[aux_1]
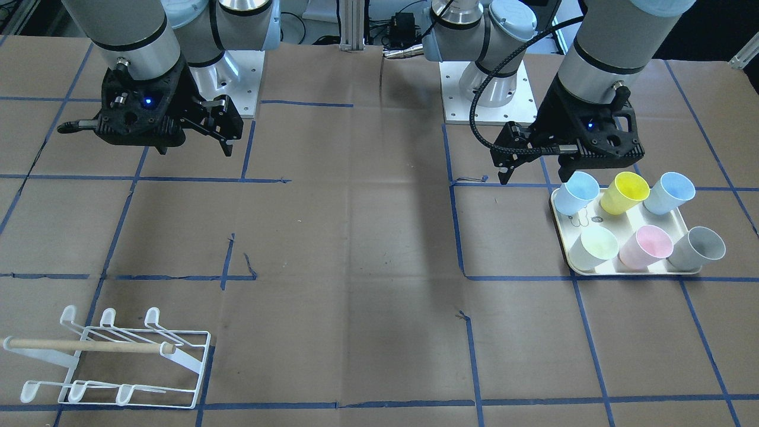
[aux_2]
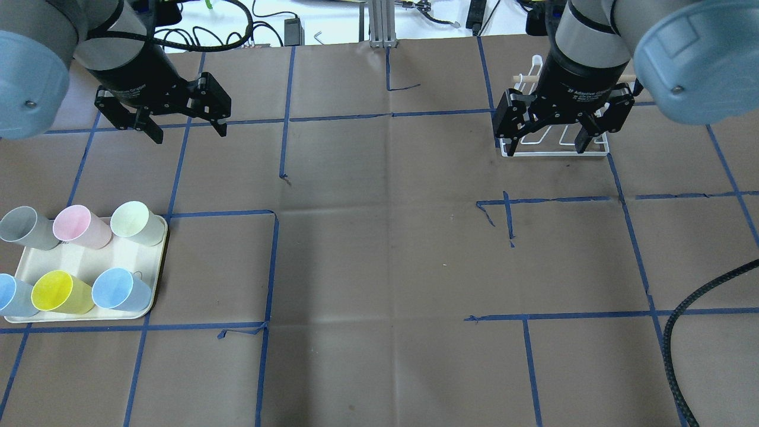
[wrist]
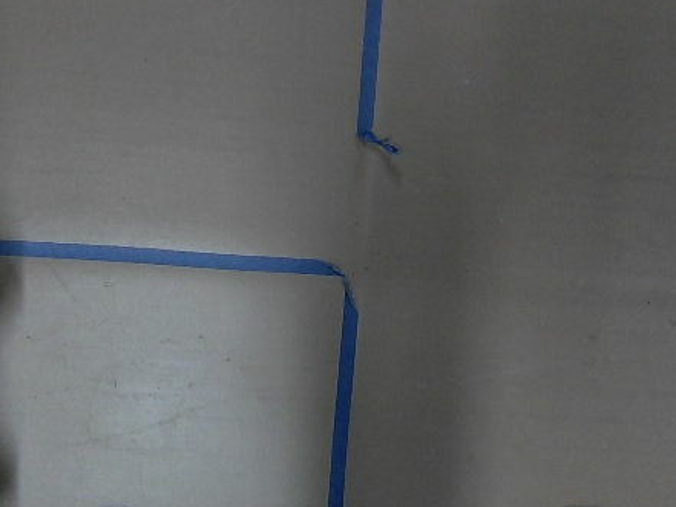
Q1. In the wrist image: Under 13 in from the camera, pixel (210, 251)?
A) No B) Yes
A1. A

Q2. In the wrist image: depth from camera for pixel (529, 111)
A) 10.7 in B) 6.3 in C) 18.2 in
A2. C

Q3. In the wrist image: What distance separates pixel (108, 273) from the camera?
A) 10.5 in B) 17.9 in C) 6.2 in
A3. B

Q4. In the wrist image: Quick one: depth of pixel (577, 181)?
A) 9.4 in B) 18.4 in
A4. B

